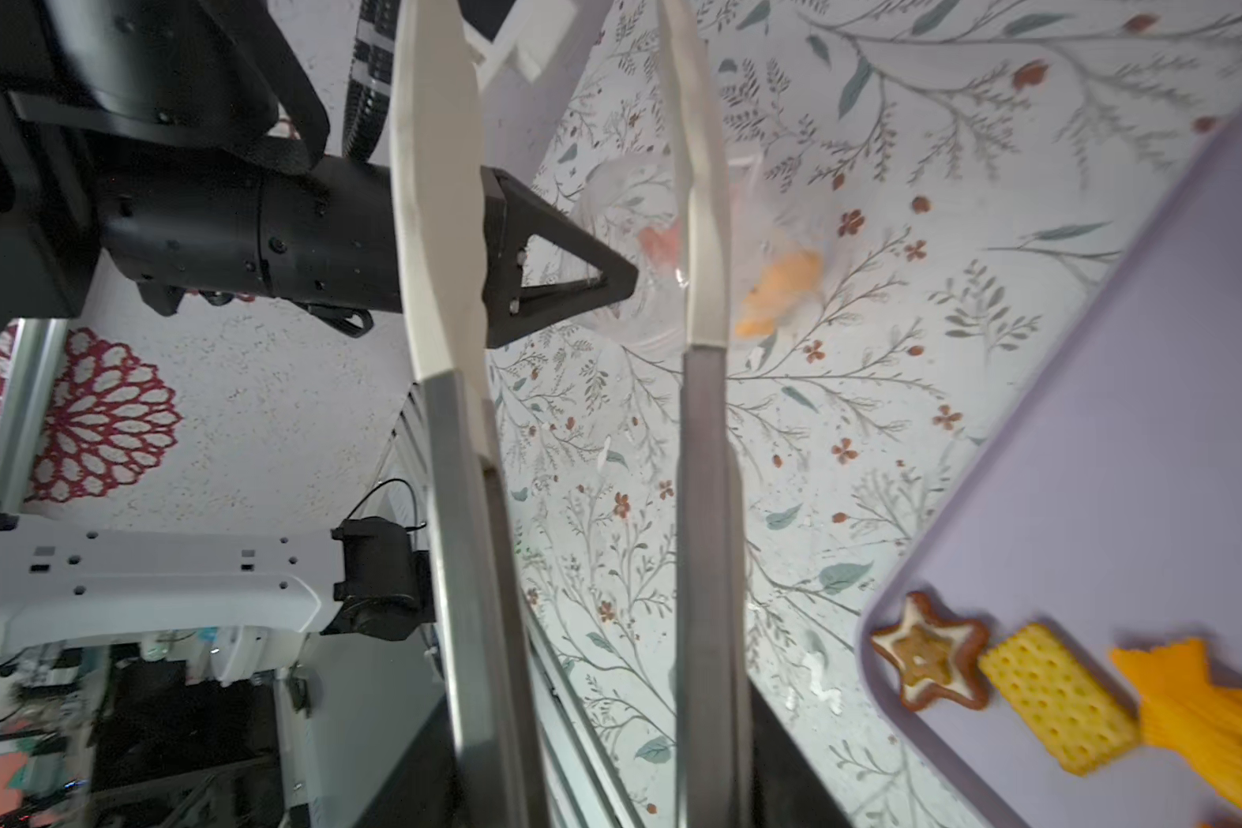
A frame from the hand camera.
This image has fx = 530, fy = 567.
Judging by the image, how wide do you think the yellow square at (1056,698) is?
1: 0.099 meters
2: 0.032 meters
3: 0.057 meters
2: 0.032 meters
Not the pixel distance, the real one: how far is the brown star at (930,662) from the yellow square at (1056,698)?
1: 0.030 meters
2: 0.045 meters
2: 0.045 meters
